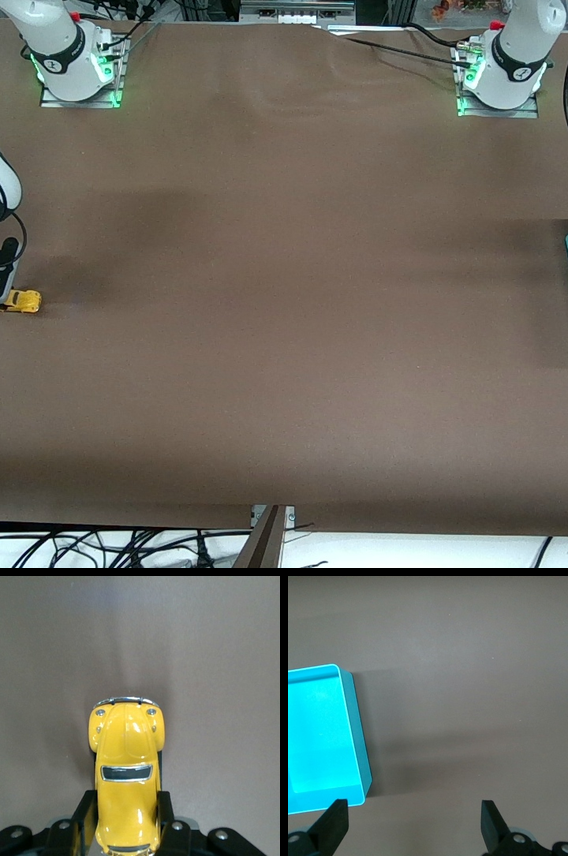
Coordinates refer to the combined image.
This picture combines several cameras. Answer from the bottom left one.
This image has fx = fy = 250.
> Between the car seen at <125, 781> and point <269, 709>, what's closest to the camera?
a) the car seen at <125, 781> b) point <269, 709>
a)
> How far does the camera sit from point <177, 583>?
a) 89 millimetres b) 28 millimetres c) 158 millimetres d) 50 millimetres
c)
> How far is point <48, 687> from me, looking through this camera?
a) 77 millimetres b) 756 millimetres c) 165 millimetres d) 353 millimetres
c)
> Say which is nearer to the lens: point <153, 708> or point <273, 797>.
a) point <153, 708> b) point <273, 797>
a)
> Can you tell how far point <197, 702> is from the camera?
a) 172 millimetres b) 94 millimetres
a)
